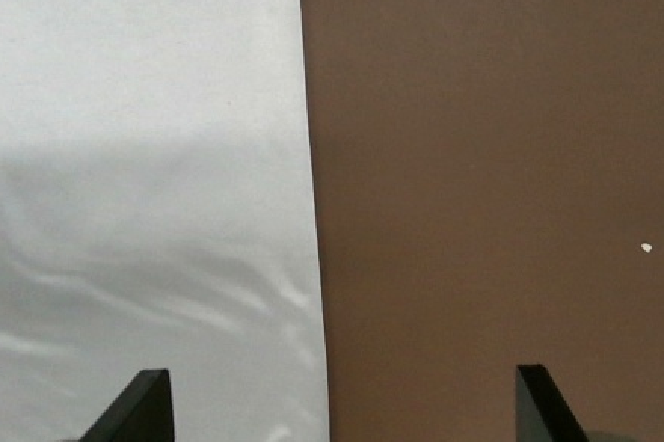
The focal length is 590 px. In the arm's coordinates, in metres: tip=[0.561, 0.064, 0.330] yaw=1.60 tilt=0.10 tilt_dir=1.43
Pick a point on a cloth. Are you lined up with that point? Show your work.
Cloth: pixel (106, 180)
Where the gripper would land: (329, 179)
Offset right in the picture ≈ -0.182 m
Offset up in the picture ≈ 0.005 m
Picture right, in the arm's axes = (cos(yaw), sin(yaw)) = (cos(1.60), sin(1.60)) = (-0.029, 1.000)
Picture up, in the arm's axes = (-sin(yaw), cos(yaw)) = (-1.000, -0.029)
Move = offset right * picture right + offset up * picture up = -0.182 * (-0.029, 1.000) + 0.005 * (-1.000, -0.029) = (0.000, -0.182) m
New position = tip + move = (0.561, 0.064) + (0.000, -0.182) = (0.561, -0.118) m
Distance to move = sqrt(0.000^2 + (-0.182)^2) = 0.182 m
Lined up (within 0.02 m)? 0.182 >= 0.02, so no
